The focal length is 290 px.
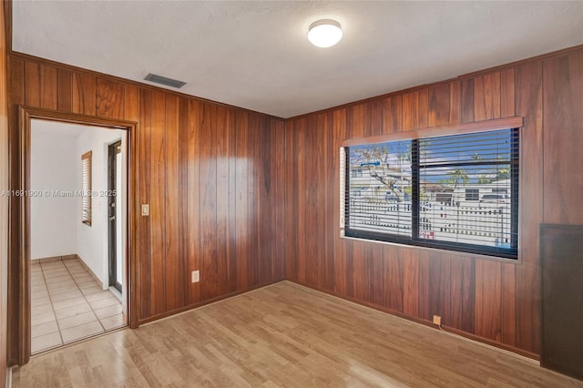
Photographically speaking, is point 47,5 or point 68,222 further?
point 68,222

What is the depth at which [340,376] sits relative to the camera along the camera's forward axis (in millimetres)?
2197

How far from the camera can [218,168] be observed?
12.0 ft

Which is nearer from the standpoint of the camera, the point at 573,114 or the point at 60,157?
the point at 573,114

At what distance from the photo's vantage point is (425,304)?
9.81 ft

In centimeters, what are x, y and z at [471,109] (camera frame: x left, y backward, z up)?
(-167, -267, 78)

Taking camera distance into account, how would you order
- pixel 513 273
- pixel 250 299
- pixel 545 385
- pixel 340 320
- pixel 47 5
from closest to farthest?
pixel 47 5 < pixel 545 385 < pixel 513 273 < pixel 340 320 < pixel 250 299

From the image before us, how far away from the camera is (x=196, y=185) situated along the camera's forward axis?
3428mm

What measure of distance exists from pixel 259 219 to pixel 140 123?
6.34 feet

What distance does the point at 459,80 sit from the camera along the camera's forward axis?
8.97ft

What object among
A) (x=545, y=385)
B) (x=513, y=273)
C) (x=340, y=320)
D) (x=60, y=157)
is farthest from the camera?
(x=60, y=157)

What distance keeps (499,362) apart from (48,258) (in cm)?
709

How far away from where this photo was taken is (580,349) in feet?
7.02

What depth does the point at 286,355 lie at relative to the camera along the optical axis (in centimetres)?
247

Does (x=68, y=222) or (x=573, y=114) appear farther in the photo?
(x=68, y=222)

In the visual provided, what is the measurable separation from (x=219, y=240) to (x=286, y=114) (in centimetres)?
201

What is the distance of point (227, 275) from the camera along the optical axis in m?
3.76

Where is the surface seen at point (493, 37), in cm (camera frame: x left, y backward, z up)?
(-143, -205, 111)

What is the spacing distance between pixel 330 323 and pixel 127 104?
3.06m

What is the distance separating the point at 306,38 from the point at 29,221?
2.67 meters

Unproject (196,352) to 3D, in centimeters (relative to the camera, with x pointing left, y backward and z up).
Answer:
(83, -251, -138)

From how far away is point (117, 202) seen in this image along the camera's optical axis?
13.0 feet

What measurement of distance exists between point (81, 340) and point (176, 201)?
1.55 metres
